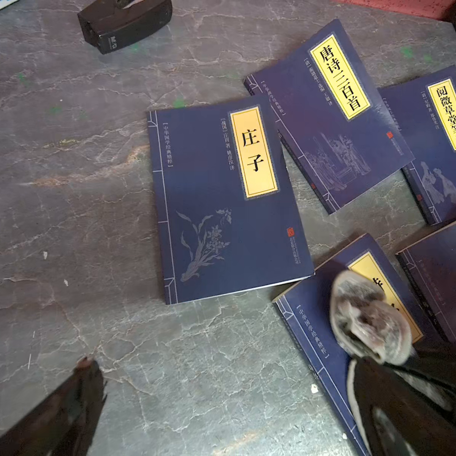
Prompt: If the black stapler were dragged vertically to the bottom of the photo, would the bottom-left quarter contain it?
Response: yes

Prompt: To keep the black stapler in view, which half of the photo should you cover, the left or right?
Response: right

